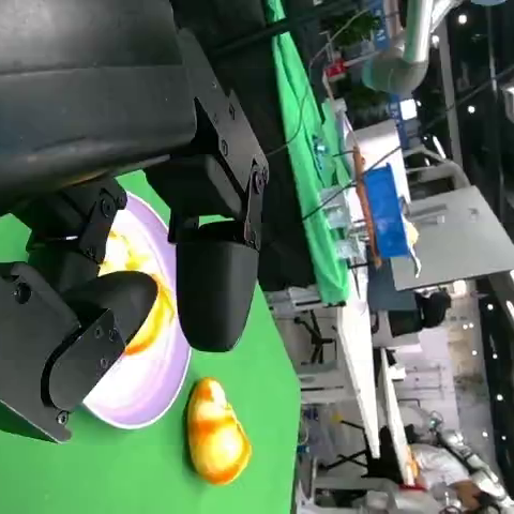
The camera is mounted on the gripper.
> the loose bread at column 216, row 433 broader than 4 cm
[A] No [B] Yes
[B] Yes
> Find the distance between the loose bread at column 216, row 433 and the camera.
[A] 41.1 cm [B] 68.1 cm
[A] 41.1 cm
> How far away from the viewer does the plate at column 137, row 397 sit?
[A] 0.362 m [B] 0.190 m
[A] 0.362 m
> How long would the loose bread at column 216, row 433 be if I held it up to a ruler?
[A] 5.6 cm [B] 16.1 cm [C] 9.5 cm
[C] 9.5 cm
